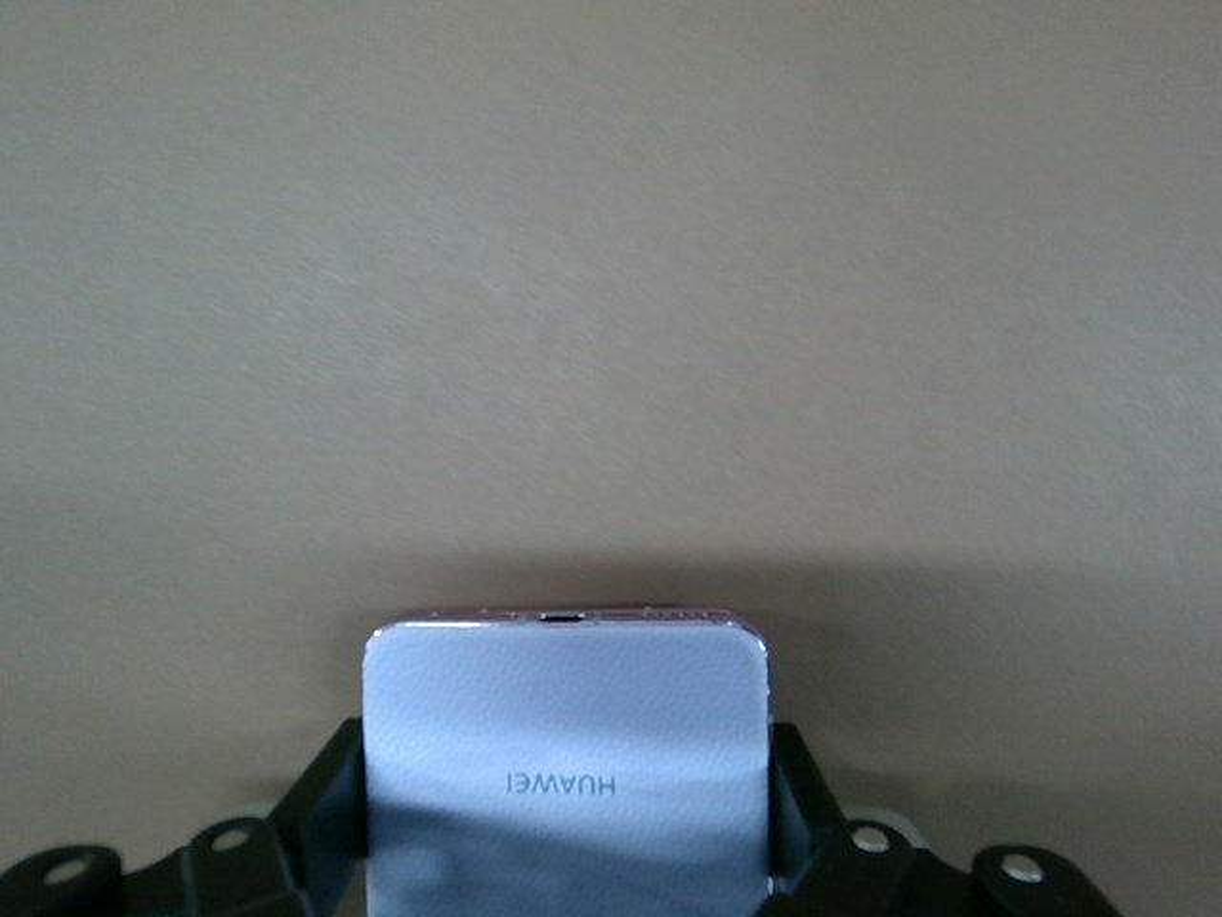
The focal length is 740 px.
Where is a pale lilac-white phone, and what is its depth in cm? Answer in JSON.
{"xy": [566, 763], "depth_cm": 12.6}
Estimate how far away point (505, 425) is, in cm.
14.9
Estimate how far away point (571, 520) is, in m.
0.149
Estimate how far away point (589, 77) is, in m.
0.148
